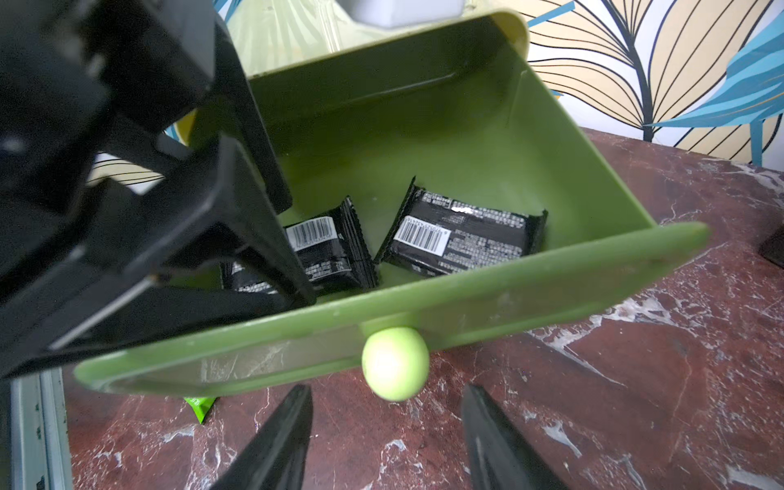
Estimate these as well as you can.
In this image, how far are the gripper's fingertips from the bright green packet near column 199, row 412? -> 252 millimetres.
